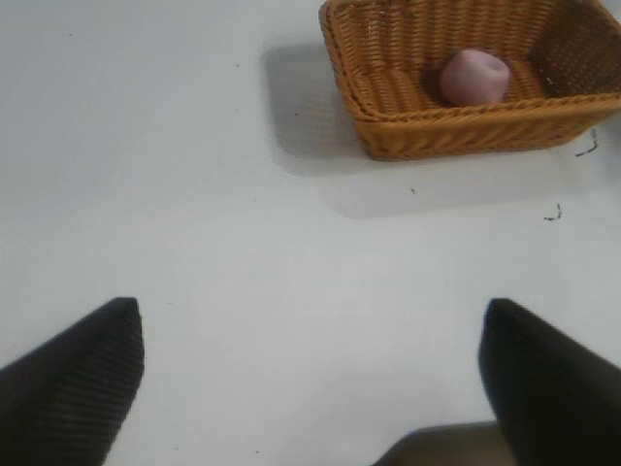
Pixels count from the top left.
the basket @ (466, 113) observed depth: 0.37 m.
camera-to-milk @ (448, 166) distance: No milk in this image.
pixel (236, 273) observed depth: 0.37 m.
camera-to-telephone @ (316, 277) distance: Not visible.
